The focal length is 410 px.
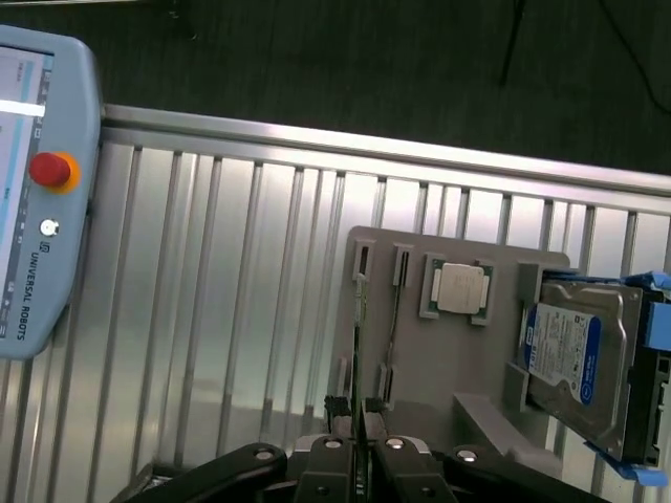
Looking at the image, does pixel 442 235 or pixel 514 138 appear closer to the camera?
pixel 442 235

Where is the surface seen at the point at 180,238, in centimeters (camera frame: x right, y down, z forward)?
(-14.7, -1.7, 39.4)

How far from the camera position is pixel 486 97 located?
123.7cm

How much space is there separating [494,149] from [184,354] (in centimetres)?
112.2

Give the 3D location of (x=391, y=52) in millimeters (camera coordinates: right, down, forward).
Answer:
(172, -615, 1239)

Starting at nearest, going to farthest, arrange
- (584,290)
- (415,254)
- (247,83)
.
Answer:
1. (584,290)
2. (415,254)
3. (247,83)

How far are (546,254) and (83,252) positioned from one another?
44.0 cm

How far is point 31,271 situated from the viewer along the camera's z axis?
0.368 metres

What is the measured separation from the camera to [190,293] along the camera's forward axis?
0.394 meters

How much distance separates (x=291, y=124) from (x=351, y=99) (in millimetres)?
194

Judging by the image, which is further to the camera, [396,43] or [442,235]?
[396,43]

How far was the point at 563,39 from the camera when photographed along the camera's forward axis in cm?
124.9

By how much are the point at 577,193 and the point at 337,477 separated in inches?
15.39

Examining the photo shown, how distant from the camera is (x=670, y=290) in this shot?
22.9 centimetres

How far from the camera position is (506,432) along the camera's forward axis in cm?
29.2

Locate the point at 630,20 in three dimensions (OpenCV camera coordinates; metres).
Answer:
(0.909, -0.726, 1.256)

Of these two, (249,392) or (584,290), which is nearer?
(584,290)

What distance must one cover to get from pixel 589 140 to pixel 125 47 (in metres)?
1.430

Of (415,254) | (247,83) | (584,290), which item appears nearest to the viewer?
(584,290)

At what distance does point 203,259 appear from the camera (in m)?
0.394

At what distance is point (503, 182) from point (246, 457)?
1.189 ft

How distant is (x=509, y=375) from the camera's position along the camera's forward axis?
36.9 centimetres

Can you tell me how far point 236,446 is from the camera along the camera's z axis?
1.285ft
